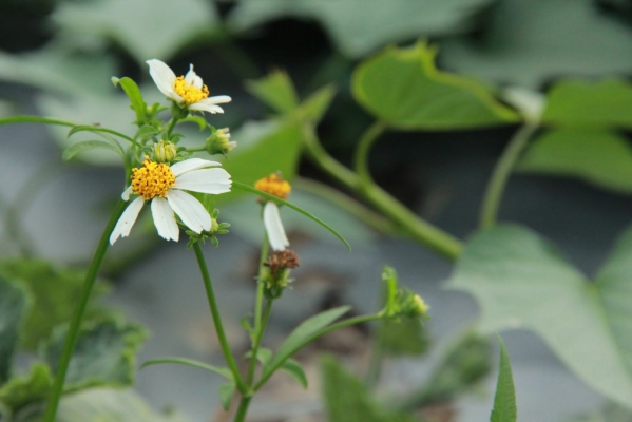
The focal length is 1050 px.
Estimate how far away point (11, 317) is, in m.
0.371
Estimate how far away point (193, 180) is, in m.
0.251
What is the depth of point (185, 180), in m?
0.251
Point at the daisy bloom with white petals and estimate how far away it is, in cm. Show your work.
Location: (172, 195)
Edges: (112, 230), (227, 172)
Size in the image = sqrt((227 - 112)^2 + (230 - 172)^2) = 129 px
Physical size ≈ 3.1 cm
Depth = focal length * physical size / size in the image = 1050 * 3.1 / 129 = 25.2 cm
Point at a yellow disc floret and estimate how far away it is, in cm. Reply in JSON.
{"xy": [152, 179], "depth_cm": 24.8}
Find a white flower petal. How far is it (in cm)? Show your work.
Location: (205, 180)
Edges: (175, 181), (229, 180)
Size in the image = sqrt((229 - 175)^2 + (181 - 180)^2) = 54 px
Physical size ≈ 1.3 cm
Depth = focal length * physical size / size in the image = 1050 * 1.3 / 54 = 25.3 cm
